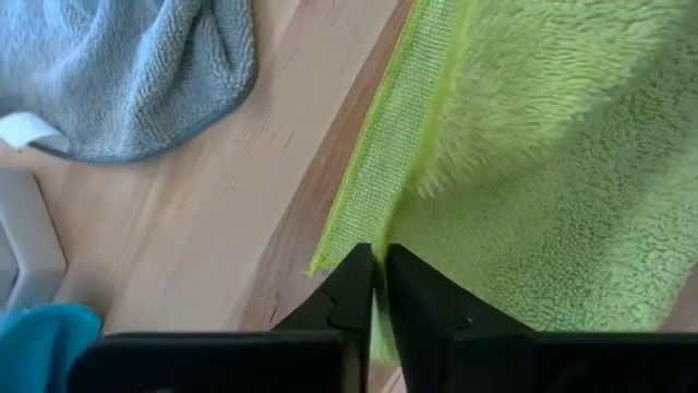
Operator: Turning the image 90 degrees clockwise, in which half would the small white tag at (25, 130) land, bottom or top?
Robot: top
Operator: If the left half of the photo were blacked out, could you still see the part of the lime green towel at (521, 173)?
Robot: yes
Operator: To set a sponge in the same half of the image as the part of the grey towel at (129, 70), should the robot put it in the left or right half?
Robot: left
